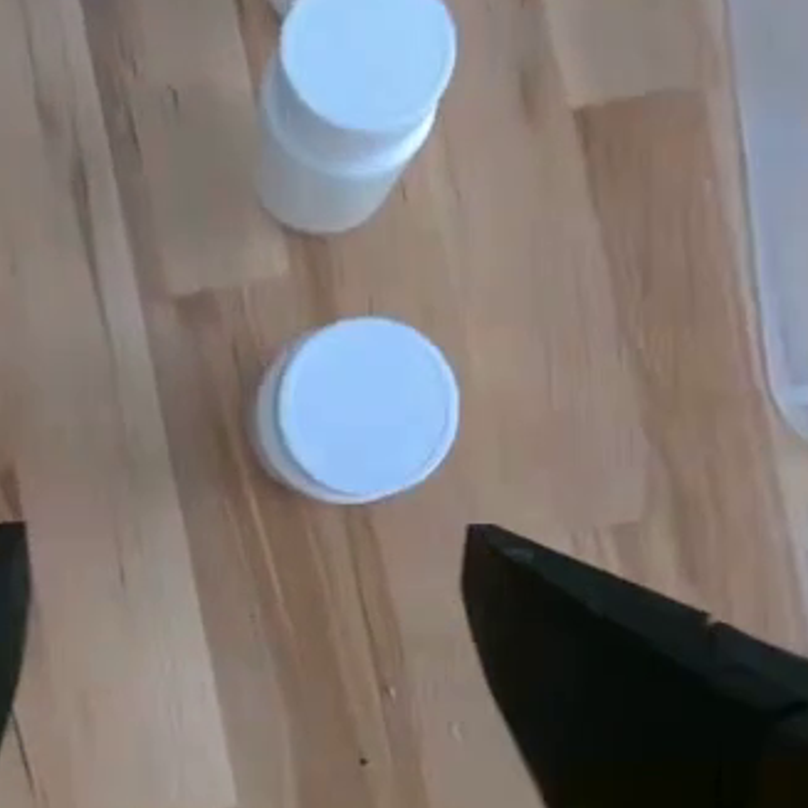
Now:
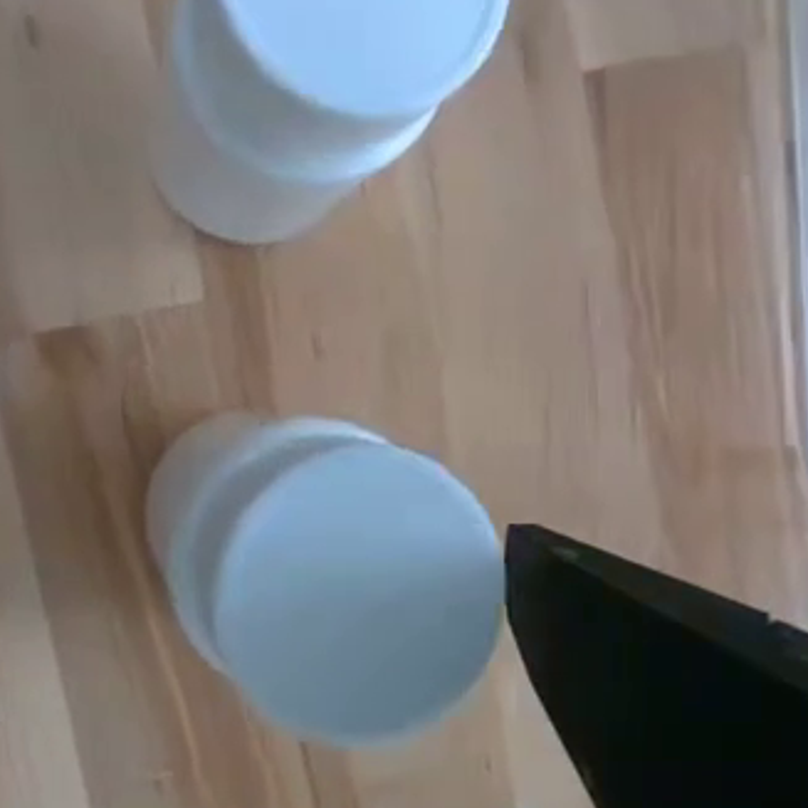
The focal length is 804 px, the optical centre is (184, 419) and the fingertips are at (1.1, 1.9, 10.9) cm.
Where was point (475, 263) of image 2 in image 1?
[490, 248]
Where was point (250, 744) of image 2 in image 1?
[317, 573]
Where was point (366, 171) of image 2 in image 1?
[388, 171]
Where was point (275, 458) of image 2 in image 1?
[309, 343]
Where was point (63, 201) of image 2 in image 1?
[193, 208]
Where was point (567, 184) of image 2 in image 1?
[560, 189]
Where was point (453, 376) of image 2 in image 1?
[474, 331]
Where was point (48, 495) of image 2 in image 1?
[180, 409]
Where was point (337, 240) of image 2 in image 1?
[385, 234]
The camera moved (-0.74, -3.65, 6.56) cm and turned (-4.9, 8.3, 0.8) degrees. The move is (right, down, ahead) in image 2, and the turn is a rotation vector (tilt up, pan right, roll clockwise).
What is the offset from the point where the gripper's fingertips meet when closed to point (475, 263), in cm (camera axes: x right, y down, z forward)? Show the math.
Same point in image 1: (490, 248)
Lens distortion: small
Corrected for the turn = (490, 248) rotated by (4.9, -8.3, -0.8) degrees = (365, 180)
Disparity in x = 365 − 475 = -110 px
Pixels from centre = 365 − 184 = 181 px
Depth = (focal length × move right − pixels from centre × move ahead) ÷ disparity = (804 × (-0.74) − 181 × 6.56) ÷ (-110) = (-594.96 − 1187.36) ÷ (-110) = -1782.32 ÷ (-110) = 16.2 cm
Right of the camera = (x − centre x) × depth ÷ focal length = (475 − 184) × 16.2 ÷ 804 = 5.9 cm
Down from the camera = (y − centre y) × depth ÷ focal length = (263 − 419) × 16.2 ÷ 804 = -3.1 cm
From the fingertips = (right, down, depth) − fingertips = (5.9, -3.1, 16.2) − (1.1, 1.9, 10.9) = (4.8, -5.0, 5.3) cm
Between the fingers? no
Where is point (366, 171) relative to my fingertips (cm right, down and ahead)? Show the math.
Same point in image 1: (388, 171)
Lens distortion: small
Corrected for the turn = (388, 171) rotated by (4.9, -8.3, -0.8) degrees = (268, 99)
Disparity in x = 268 − 366 = -98 px
Pixels from centre = 268 − 184 = 84 px
Depth = (focal length × move right − pixels from centre × move ahead) ÷ disparity = (804 × (-0.74) − 84 × 6.56) ÷ (-98) = (-594.96 − 551.04) ÷ (-98) = -1146 ÷ (-98) = 11.7 cm
Right of the camera = (x − centre x) × depth ÷ focal length = (366 − 184) × 11.7 ÷ 804 = 2.6 cm
Down from the camera = (y − centre y) × depth ÷ focal length = (171 − 419) × 11.7 ÷ 804 = -3.6 cm
From the fingertips = (right, down, depth) − fingertips = (2.6, -3.6, 11.7) − (1.1, 1.9, 10.9) = (1.5, -5.5, 0.8) cm
Between the fingers? no
